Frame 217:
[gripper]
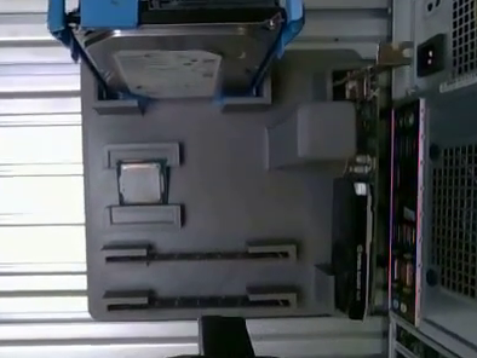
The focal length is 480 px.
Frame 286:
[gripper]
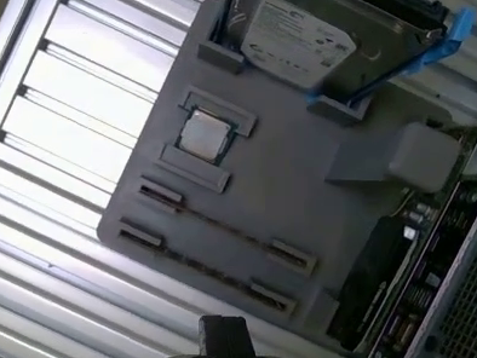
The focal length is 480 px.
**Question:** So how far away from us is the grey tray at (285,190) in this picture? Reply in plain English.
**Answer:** Its depth is about 37.5 cm.

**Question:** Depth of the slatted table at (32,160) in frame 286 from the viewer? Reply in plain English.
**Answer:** Roughly 35.9 cm.

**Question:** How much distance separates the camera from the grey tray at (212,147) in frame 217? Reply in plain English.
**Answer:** It's roughly 36.9 cm from the lens.

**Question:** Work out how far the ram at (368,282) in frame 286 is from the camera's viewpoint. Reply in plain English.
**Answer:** Approximately 32.2 cm.

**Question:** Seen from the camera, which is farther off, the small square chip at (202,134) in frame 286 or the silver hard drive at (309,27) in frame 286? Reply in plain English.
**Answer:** The small square chip is the more distant one.

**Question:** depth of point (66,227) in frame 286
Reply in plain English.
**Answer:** Looks like 36.2 cm.

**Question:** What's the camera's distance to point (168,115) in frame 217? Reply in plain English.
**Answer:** About 36.5 cm from the camera.

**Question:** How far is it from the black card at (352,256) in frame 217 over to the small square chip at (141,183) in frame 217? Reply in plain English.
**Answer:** It comes to 15.8 cm.

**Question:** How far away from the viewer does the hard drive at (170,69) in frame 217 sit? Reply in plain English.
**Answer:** The hard drive at (170,69) in frame 217 sits about 28.2 cm away.

